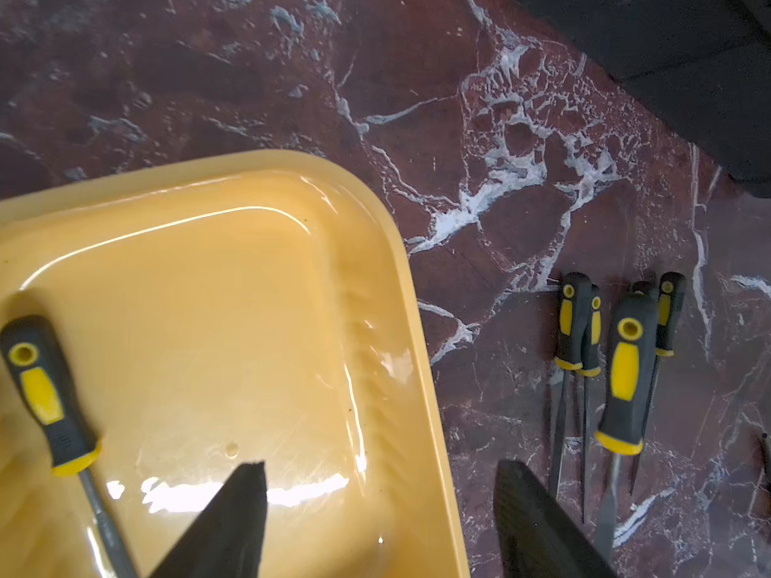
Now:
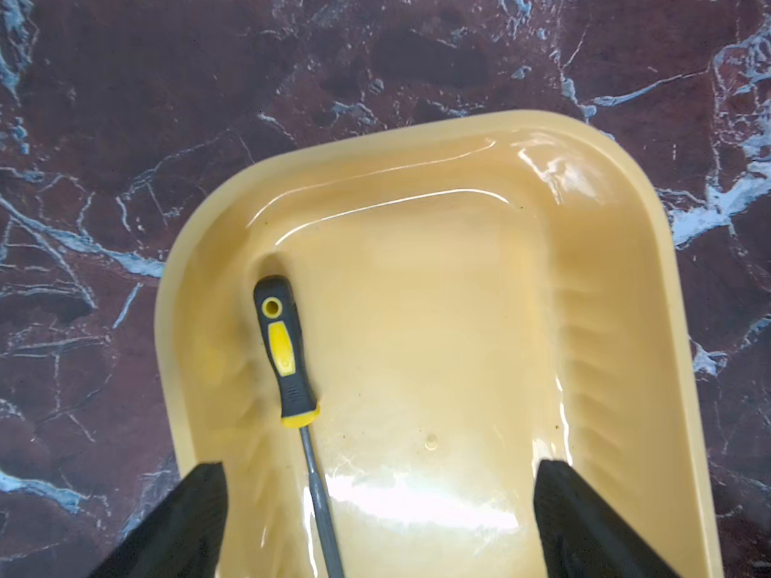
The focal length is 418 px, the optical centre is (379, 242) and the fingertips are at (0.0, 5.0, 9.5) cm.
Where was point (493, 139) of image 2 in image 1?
[261, 173]
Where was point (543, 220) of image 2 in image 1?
[324, 232]
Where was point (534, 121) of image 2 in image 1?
[291, 162]
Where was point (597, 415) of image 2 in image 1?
[378, 396]
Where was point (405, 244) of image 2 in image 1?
[188, 264]
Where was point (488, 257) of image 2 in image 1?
[278, 267]
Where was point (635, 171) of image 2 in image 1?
[375, 205]
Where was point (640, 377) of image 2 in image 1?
[399, 366]
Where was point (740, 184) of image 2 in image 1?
[484, 189]
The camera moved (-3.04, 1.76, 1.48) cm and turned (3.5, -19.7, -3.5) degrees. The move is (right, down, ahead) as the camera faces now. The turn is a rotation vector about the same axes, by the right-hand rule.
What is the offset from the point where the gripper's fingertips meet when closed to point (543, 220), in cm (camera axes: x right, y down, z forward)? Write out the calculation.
In image 1: (324, 232)
Lens distortion: small
Corrected for the turn = (324, 232) rotated by (-3.5, 19.7, 3.5) degrees = (469, 259)
Shift in x = 469 - 543 = -74 px
Pixels from centre = 469 - 379 = 90 px
Depth = (focal length * move right - pixels from centre * move ahead) / shift = (418 * (-3.04) - 90 * 1.48) / (-74) = (-1270.72 - 133.2) / (-74) = -1403.92 / (-74) = 19.0 cm
Right of the camera = (x - centre x) * depth / focal length = (543 - 379) * 19.0 / 418 = 7.5 cm
Down from the camera = (y - centre y) * depth / focal length = (220 - 242) * 19.0 / 418 = -1.0 cm
From the fingertips = (right, down, depth) - fingertips = (7.5, -1.0, 19.0) - (0.0, 5.0, 9.5) = (7.5, -6.0, 9.5) cm
Is that point where the fingertips would close? no
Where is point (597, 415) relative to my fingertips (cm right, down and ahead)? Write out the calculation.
In image 1: (378, 396)
Lens distortion: small
Corrected for the turn = (378, 396) rotated by (-3.5, 19.7, 3.5) degrees = (518, 440)
Shift in x = 518 - 597 = -79 px
Pixels from centre = 518 - 379 = 139 px
Depth = (focal length * move right - pixels from centre * move ahead) / shift = (418 * (-3.04) - 139 * 1.48) / (-79) = (-1270.72 - 205.72) / (-79) = -1476.44 / (-79) = 18.7 cm
Right of the camera ~ 9.8 cm
Down from the camera ~ 7.2 cm
From the fingertips = (right, down, depth) - fingertips = (9.8, 7.2, 18.7) - (0.0, 5.0, 9.5) = (9.8, 2.2, 9.2) cm
Is that point where the fingertips would close? no
